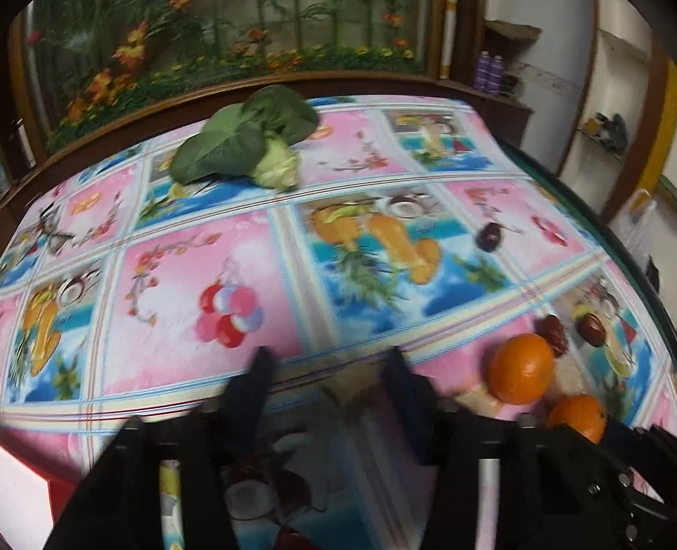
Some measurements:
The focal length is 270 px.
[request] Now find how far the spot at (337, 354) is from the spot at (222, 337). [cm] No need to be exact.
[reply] 6 cm.
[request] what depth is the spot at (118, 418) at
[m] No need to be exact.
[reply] 0.09 m.
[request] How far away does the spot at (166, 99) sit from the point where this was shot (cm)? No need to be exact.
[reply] 70 cm.
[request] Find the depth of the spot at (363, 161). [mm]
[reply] 255 mm.
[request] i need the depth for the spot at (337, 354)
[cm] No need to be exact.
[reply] 12 cm.
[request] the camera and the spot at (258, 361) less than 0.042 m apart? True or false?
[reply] False.
